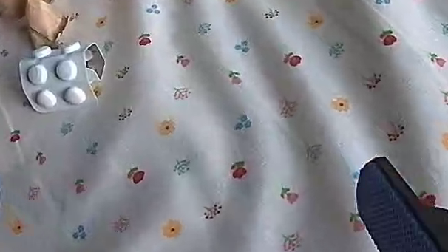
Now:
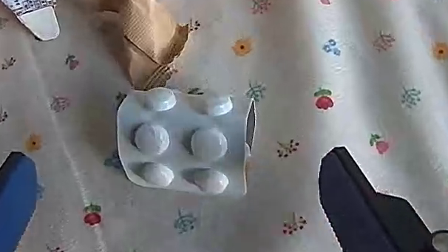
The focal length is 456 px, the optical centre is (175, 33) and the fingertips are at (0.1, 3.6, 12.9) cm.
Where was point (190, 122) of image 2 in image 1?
[55, 59]
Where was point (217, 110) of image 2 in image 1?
[70, 49]
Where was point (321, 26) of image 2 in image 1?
out of view
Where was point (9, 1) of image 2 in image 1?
out of view
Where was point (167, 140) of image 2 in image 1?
[45, 72]
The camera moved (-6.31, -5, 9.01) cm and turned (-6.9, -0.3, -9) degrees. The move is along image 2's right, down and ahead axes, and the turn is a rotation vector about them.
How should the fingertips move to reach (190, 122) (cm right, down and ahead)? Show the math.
In image 1: (55, 59)
Lens distortion: small
Corrected for the turn = (55, 59) rotated by (6.9, 0.3, 9) degrees = (59, -15)
Disparity in y = -15 - 122 = -137 px
Pixels from centre = -15 - 33 = -48 px
Depth = (focal length × move down - pixels from centre × move ahead) / disparity = (456 × (-5) - (-48) × 9.01) / (-137) = (-2280 - (-432.48)) / (-137) = -1847.52 / (-137) = 13.5 cm
Right of the camera = (x - centre x) × depth / focal length = (190 - 175) × 13.5 / 456 = 0.4 cm
Down from the camera = (y - centre y) × depth / focal length = (122 - 33) × 13.5 / 456 = 2.6 cm
Offset = (right, down, depth) - fingertips = (0.4, 2.6, 13.5) - (0.1, 3.6, 12.9) = (0.3, -1.0, 0.6) cm
If I closed now, would that point be between the fingertips? maybe
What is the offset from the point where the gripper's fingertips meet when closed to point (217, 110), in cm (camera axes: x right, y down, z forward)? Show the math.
In image 1: (70, 49)
Lens distortion: small
Corrected for the turn = (70, 49) rotated by (6.9, 0.3, 9) degrees = (75, -22)
Disparity in x = 75 - 217 = -142 px
Pixels from centre = 75 - 175 = -100 px
Depth = (focal length × move right - pixels from centre × move ahead) / disparity = (456 × (-6.31) - (-100) × 9.01) / (-142) = (-2877.36 - (-901)) / (-142) = -1976.36 / (-142) = 13.9 cm
Right of the camera = (x - centre x) × depth / focal length = (217 - 175) × 13.9 / 456 = 1.3 cm
Down from the camera = (y - centre y) × depth / focal length = (110 - 33) × 13.9 / 456 = 2.3 cm
Offset = (right, down, depth) - fingertips = (1.3, 2.3, 13.9) - (0.1, 3.6, 12.9) = (1.2, -1.3, 1.0) cm
If I closed now, would that point be between the fingertips? maybe
